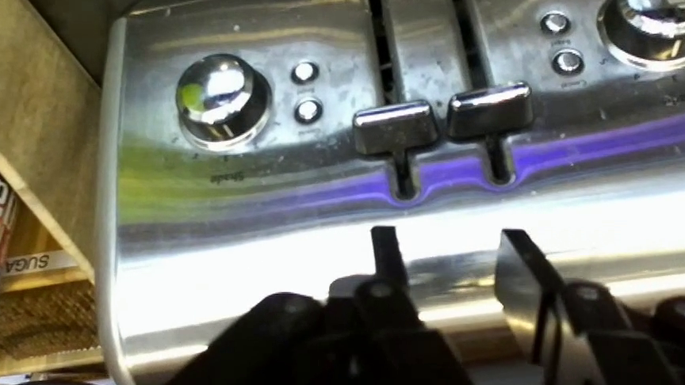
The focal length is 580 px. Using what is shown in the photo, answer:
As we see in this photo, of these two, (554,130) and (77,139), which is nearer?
(554,130)

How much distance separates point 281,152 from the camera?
0.741 feet

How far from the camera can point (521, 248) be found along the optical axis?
0.506 feet

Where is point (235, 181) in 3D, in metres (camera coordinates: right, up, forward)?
(-0.041, 0.004, 0.224)

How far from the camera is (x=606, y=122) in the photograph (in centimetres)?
20.7

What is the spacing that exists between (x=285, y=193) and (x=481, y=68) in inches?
3.54

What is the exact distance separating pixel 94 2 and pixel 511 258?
0.261m

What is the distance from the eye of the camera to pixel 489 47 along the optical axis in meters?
0.228

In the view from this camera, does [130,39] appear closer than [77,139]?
Yes

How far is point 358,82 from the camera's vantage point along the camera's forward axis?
233 mm

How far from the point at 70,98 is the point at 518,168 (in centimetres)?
24.2

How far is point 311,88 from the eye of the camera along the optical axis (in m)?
0.236

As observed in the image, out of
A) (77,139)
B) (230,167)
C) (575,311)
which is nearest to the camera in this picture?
(575,311)

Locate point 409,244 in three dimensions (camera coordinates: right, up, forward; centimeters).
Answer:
(2.4, -1.8, 20.5)

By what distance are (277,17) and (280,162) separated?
73 mm

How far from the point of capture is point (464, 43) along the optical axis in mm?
234

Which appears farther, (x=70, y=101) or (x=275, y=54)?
(x=70, y=101)

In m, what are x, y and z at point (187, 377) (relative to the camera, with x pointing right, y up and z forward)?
(-0.026, -0.031, 0.097)

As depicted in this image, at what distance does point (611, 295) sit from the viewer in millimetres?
127

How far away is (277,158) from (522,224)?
0.094 metres

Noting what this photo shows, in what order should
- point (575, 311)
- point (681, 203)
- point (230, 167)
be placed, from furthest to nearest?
point (230, 167), point (681, 203), point (575, 311)

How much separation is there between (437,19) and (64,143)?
7.88 inches

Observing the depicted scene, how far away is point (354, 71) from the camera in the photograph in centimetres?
23.6
